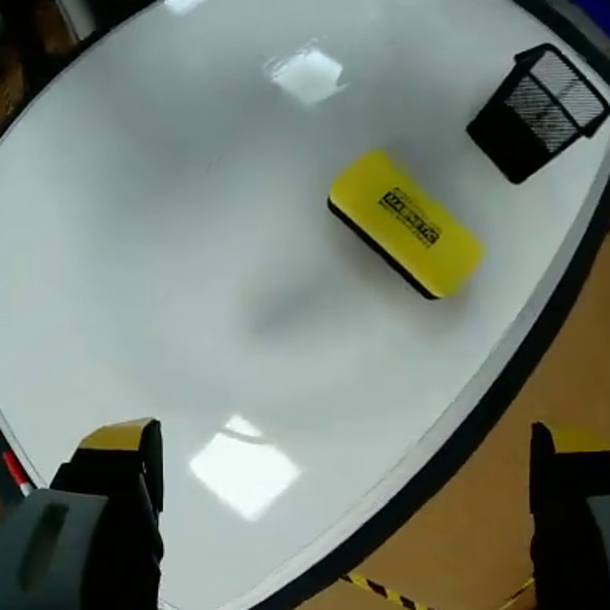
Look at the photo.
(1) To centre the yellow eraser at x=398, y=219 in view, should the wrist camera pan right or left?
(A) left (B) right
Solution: B
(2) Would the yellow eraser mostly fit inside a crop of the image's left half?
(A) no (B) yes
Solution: A
